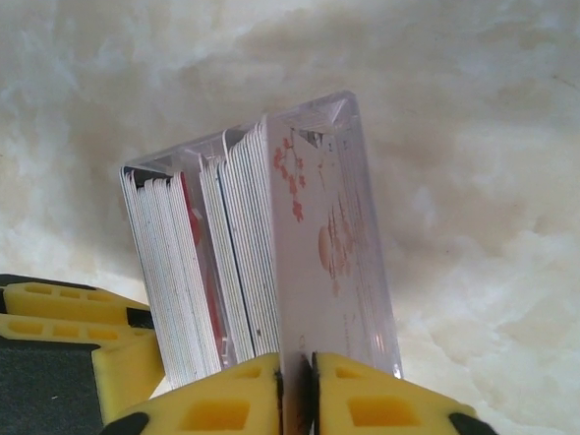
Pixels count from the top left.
Measured from the camera, point (203, 413) is 7.0cm away.
Measured from the camera, point (249, 392) is 7.0cm away.
Measured from the camera, point (368, 369) is 7.8cm away.
Measured from the camera, point (48, 56) is 22.4cm away.
Measured from the camera, point (490, 406) is 16.1cm away.
Measured from the camera, point (508, 292) is 15.3cm away.
Point (361, 201) has a depth from the camera of 16.5cm.
